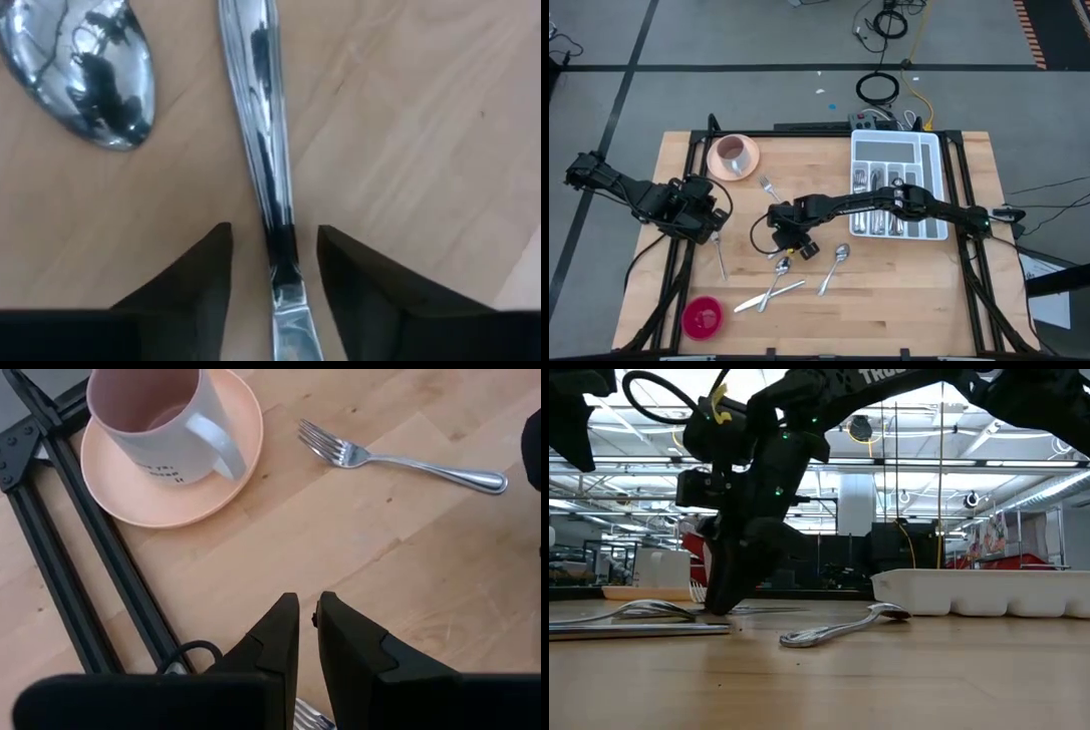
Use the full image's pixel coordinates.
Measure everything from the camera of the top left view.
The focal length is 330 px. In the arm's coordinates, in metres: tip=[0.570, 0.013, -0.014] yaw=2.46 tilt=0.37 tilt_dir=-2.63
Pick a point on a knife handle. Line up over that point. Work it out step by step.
Knife handle: at (261, 119)
Where the gripper would land: (269, 237)
Error right in the image ≈ -0.008 m
Error up in the image ≈ 0.035 m
Image right, in the arm's axes = (cos(yaw), sin(yaw)) = (cos(2.46), sin(2.46)) = (-0.777, 0.630)
Image up, in the arm's axes = (-sin(yaw), cos(yaw)) = (-0.630, -0.777)
Move = error right × image right + error up × image up = -0.008 × (-0.777, 0.630) + 0.035 × (-0.630, -0.777) = (-0.016, -0.032) m
Goal = tip + move = (0.570, 0.013) + (-0.016, -0.032) = (0.554, -0.019) m
Distance to move = √((-0.016)² + (-0.032)²) = 0.036 m
Lined up already (within 0.02 m)? 0.036 ≥ 0.02, so no
